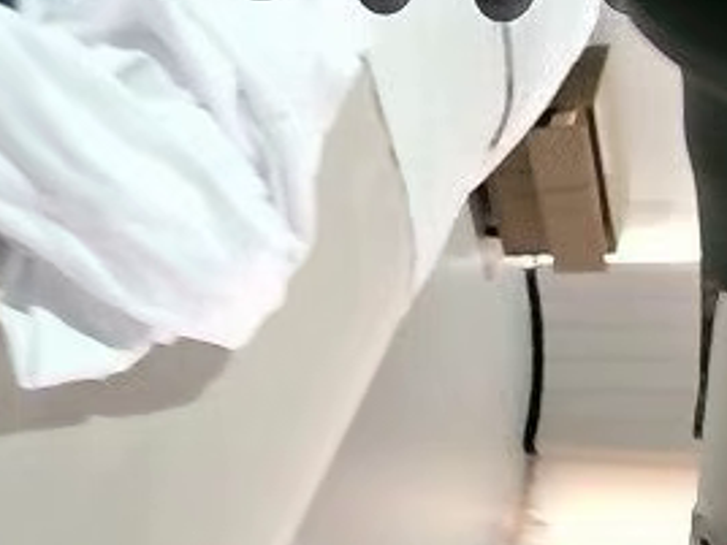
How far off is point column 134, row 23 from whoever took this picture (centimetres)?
32.7 centimetres or so.
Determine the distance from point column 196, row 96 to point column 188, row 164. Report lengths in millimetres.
31 millimetres or so.
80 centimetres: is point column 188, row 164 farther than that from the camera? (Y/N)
N
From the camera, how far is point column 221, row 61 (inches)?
About 14.1 inches from the camera.
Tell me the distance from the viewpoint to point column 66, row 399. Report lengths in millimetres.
Depth: 387 millimetres.
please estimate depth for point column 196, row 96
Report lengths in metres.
Estimated at 0.354 metres.
